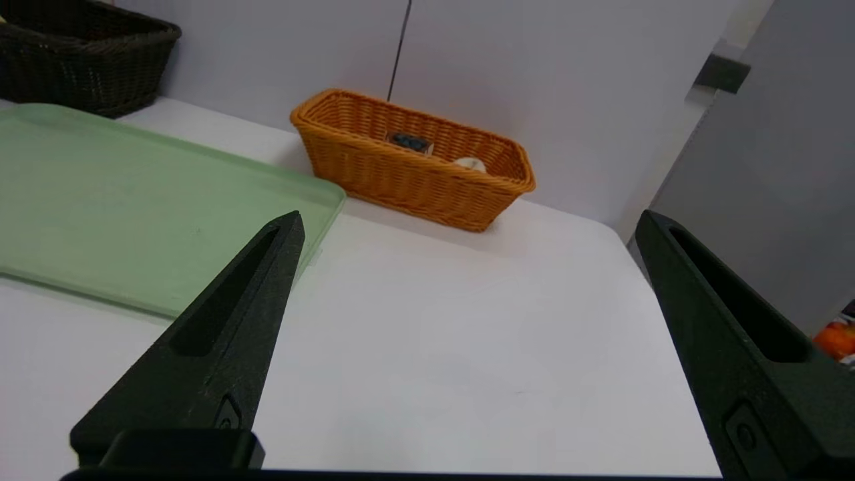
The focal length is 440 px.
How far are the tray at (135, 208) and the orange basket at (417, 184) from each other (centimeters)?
28.0 centimeters
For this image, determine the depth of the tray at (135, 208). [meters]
0.395 meters
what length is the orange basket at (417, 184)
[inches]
10.0 inches
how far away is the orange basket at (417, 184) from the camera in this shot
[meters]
0.503 meters
